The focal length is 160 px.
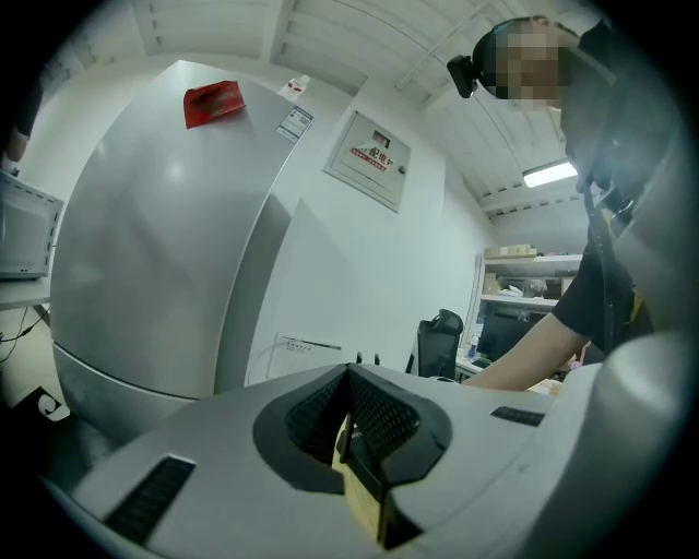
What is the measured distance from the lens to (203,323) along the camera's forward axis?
0.284 m

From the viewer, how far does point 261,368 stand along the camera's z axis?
0.620 m

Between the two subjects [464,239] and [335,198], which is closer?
[335,198]

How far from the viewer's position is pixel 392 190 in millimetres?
872

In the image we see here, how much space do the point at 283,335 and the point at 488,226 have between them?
2879 mm

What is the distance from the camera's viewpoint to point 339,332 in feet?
2.514

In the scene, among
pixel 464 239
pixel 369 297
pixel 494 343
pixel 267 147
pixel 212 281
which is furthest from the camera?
pixel 464 239

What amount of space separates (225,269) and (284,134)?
37.3 cm

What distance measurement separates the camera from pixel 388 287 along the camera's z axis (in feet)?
2.866

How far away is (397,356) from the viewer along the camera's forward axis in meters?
0.918

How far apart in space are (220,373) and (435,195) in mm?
1725

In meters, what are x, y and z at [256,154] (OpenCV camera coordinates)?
(-0.219, -0.299, 0.307)

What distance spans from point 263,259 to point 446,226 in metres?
1.593

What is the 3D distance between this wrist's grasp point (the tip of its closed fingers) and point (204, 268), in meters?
0.360

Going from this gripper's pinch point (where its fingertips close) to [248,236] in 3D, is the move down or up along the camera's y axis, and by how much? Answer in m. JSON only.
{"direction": "up", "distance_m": 0.150}

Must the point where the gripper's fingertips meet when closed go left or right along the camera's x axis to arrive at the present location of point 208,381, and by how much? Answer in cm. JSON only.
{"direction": "left", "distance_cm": 34.5}

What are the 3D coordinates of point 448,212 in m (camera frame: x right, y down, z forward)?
(1.021, -0.684, 1.457)

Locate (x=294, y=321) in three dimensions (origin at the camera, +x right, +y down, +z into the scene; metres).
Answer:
(-0.231, 0.183, 0.681)

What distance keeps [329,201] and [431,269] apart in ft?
2.515

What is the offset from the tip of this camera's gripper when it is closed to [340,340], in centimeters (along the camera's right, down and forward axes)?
(-4.5, 24.1, 65.9)

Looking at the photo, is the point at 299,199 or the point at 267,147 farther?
the point at 299,199

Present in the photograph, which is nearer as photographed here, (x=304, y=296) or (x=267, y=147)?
(x=267, y=147)

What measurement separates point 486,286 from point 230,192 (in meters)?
2.240

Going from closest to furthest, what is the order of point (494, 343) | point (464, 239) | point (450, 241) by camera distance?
1. point (494, 343)
2. point (450, 241)
3. point (464, 239)

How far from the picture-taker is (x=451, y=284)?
1478 millimetres

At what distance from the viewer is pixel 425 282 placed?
0.993m

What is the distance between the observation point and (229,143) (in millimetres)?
266
